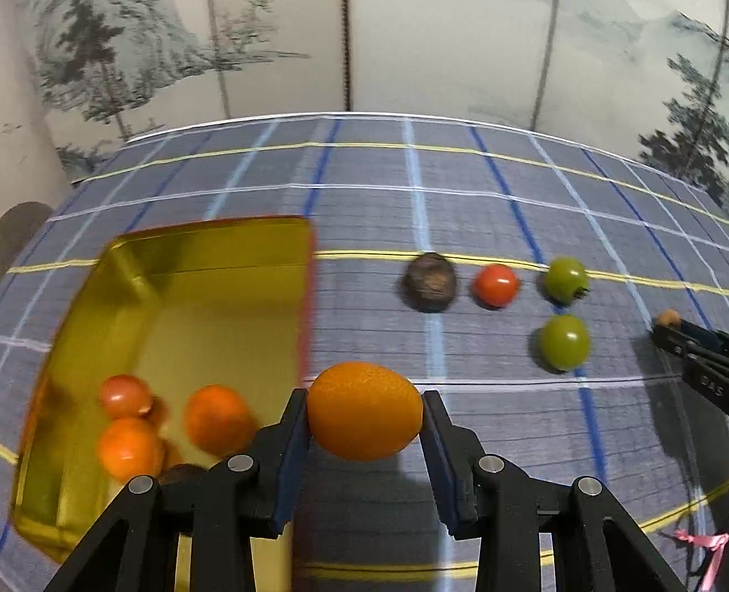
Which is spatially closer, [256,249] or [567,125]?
[256,249]

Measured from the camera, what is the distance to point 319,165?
375 millimetres

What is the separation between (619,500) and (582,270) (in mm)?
166

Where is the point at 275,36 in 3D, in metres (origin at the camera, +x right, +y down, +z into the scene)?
(-0.243, -0.718, 0.713)

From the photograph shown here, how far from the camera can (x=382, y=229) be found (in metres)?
0.293

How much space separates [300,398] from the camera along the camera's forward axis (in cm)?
10.6

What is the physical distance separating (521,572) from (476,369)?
16.8 centimetres

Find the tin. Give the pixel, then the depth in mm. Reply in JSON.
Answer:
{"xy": [86, 378], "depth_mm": 182}

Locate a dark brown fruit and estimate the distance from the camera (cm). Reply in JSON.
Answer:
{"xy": [429, 281], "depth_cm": 22.1}

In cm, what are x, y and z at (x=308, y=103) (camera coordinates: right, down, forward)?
(-15.6, -54.1, 83.4)

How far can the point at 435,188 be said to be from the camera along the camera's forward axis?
1.115 ft

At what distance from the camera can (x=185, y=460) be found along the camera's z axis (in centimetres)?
16.1

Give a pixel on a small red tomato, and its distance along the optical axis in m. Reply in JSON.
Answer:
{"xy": [124, 396], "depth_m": 0.157}

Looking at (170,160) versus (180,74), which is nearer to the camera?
(170,160)

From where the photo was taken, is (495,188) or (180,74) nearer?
(495,188)

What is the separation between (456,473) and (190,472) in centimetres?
13.6

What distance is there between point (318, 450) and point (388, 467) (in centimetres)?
3.9

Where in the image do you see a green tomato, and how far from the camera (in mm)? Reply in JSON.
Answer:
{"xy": [564, 279], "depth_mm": 219}

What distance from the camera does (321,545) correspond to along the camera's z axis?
13.6cm

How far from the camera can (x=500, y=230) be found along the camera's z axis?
295 mm

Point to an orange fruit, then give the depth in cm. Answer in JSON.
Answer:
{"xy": [365, 412], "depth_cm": 9.8}

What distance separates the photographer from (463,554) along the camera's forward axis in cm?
13.0
